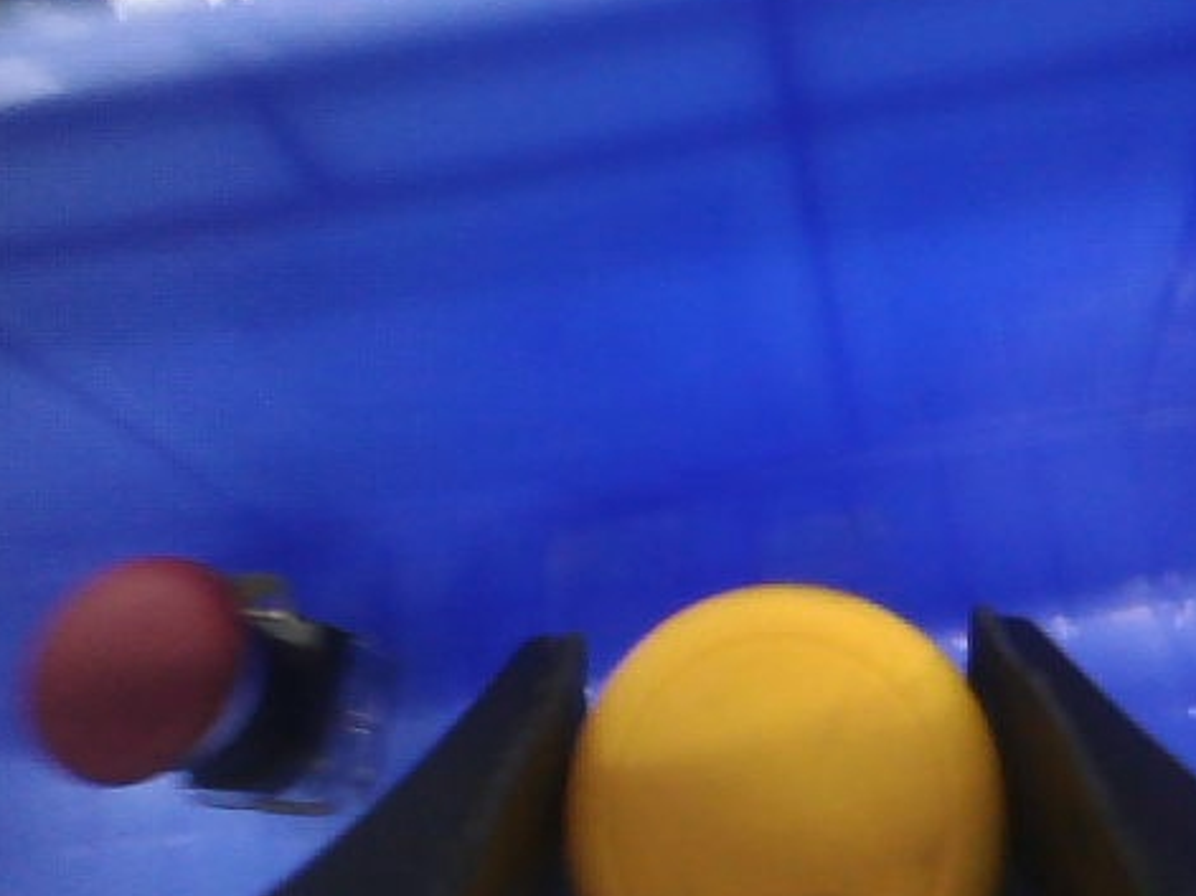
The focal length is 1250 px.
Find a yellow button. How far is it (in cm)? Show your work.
Location: (788, 833)
Edges: (570, 802), (1001, 802)
Size in pixels = 1001 − 570 = 431 px
Actual size ≈ 3.5 cm
Distance = focal length × actual size ÷ size in pixels = 1250 × 3.5 ÷ 431 = 10.2 cm
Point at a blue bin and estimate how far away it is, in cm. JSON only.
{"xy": [1057, 242], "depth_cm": 22.1}
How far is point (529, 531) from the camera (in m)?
0.30
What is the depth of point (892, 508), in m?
0.29
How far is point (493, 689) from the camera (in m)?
0.10
